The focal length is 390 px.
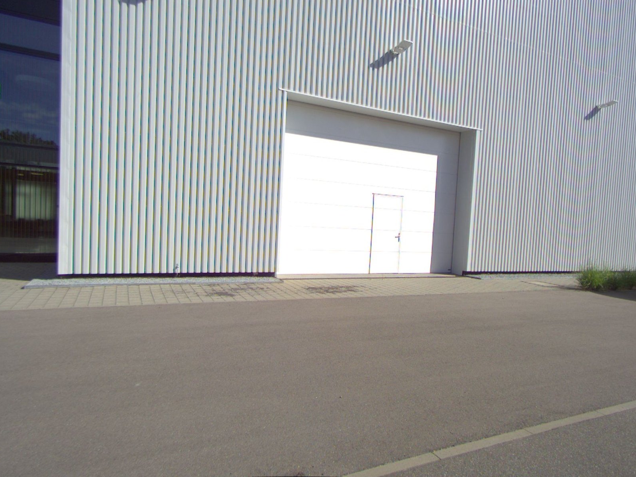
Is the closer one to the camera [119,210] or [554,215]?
[119,210]

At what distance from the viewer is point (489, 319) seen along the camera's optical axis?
22.3ft

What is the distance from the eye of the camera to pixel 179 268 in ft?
27.9

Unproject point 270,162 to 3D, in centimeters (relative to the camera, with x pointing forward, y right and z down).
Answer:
(934, -116, -175)

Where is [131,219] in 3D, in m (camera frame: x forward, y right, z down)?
(8.00, -3.91, -0.38)

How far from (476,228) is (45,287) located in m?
11.6

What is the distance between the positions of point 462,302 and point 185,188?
20.6ft

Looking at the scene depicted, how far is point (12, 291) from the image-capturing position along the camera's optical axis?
625cm

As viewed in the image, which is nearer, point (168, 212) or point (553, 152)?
point (168, 212)

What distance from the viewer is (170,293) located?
22.7 feet

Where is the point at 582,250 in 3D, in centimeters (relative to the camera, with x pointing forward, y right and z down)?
(1541, 999, 44)

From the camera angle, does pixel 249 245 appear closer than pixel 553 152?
Yes

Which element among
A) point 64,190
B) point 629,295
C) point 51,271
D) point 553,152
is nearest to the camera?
point 64,190

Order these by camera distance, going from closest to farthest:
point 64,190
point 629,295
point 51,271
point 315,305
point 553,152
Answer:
point 315,305
point 64,190
point 51,271
point 629,295
point 553,152

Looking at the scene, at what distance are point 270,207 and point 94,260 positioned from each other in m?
3.97

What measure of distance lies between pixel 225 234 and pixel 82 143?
132 inches

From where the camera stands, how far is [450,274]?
12.0 meters

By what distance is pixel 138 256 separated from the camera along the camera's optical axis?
8.13 metres

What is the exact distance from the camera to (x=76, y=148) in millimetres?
7433

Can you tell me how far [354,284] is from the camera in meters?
9.09

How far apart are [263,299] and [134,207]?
3457 mm

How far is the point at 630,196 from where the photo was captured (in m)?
16.6

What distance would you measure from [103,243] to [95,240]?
171mm
